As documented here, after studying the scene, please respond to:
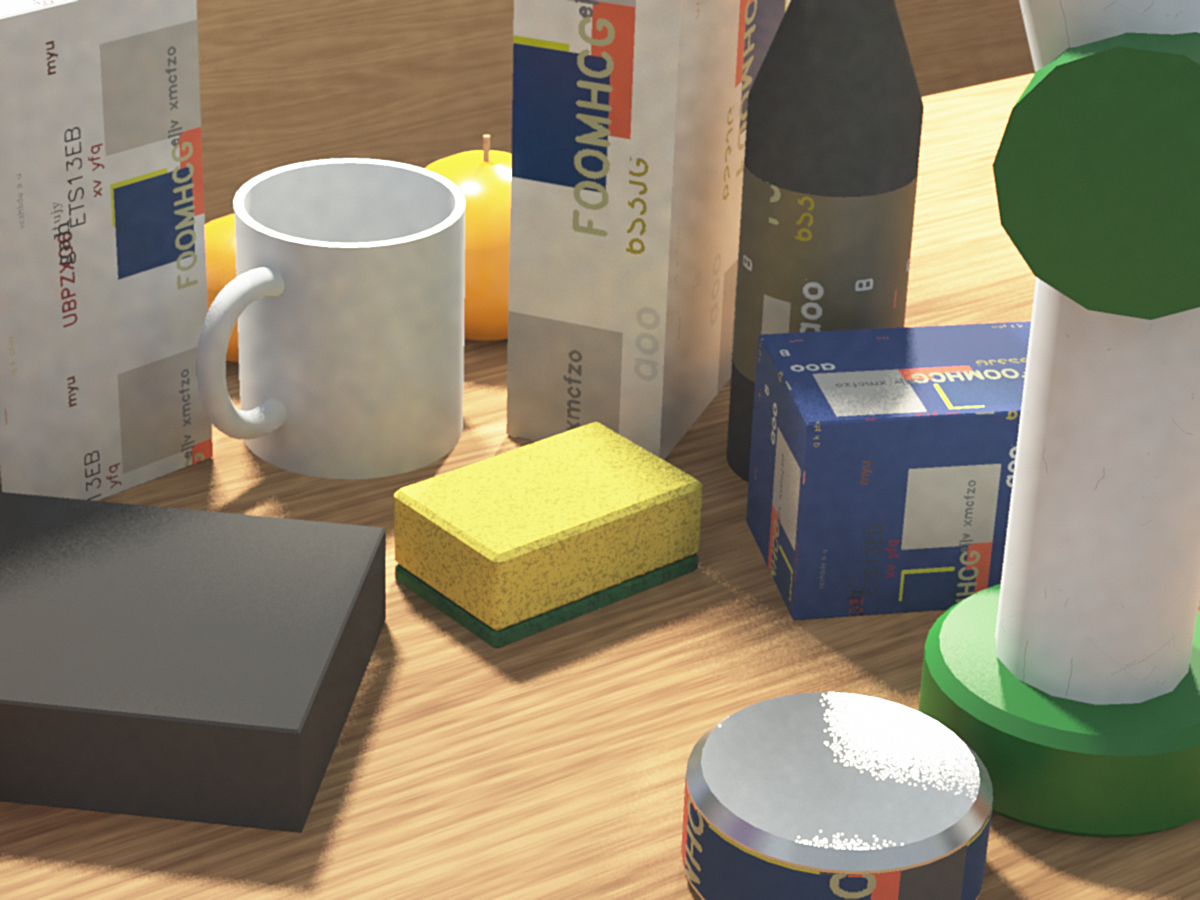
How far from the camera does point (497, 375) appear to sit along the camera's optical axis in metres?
1.051

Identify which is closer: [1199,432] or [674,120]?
[1199,432]

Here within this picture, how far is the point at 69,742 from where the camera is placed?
778 millimetres

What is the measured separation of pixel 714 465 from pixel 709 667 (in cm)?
13.8

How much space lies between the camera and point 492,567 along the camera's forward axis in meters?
0.861

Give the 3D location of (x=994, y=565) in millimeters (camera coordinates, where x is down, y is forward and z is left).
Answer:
(38, 900, -129)

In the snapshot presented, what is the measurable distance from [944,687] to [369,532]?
0.190 metres

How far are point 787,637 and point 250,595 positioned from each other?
176mm

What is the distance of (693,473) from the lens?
985 mm

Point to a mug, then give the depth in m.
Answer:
(342,320), 0.944 m

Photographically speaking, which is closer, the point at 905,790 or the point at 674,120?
the point at 905,790

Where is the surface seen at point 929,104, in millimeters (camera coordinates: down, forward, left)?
(-168, 1334, -160)

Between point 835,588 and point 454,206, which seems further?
point 454,206

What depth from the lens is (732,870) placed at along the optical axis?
2.423 feet

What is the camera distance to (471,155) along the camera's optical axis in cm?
106.2

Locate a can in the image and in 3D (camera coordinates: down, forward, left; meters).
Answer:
[834, 804], at (0.096, 0.743, -0.063)

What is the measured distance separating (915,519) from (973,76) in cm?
91.1

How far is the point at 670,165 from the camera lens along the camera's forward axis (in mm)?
935

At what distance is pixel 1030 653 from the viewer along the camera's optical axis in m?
0.796
